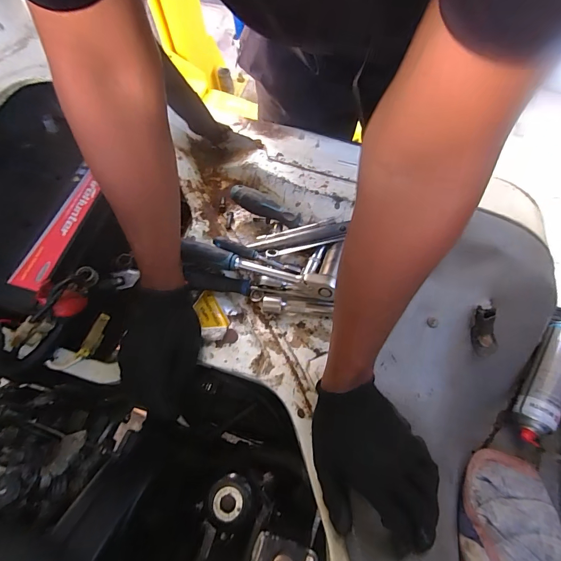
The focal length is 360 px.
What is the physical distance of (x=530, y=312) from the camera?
54.0cm

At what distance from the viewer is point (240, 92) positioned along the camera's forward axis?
1.686m

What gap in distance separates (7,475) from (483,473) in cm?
66.1

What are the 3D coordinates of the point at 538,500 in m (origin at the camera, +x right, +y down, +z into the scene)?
(0.416, 0.354, 0.577)

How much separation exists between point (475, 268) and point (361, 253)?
0.293m

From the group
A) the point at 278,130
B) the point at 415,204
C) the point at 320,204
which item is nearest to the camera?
the point at 415,204

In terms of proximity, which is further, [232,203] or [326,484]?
[232,203]

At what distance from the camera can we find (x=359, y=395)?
418 mm

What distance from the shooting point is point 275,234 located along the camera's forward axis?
539 millimetres

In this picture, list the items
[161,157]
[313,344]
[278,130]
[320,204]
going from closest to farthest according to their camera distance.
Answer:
[161,157], [313,344], [320,204], [278,130]

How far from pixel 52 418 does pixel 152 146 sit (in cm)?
46.3

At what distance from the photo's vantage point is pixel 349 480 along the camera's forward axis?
0.385m

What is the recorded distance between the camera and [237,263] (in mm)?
491

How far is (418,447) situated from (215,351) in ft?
0.871

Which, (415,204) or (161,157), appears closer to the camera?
(415,204)

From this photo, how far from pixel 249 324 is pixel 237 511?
0.214 metres

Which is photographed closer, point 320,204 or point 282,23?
point 282,23

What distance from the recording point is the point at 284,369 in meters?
0.460

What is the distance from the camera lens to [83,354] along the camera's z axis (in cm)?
46.4

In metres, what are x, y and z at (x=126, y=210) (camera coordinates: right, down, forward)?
(-0.161, -0.074, 0.388)

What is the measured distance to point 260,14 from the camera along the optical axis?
330 mm

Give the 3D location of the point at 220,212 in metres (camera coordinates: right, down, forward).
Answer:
(-0.095, -0.109, 0.581)

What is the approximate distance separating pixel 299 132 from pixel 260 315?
322 mm
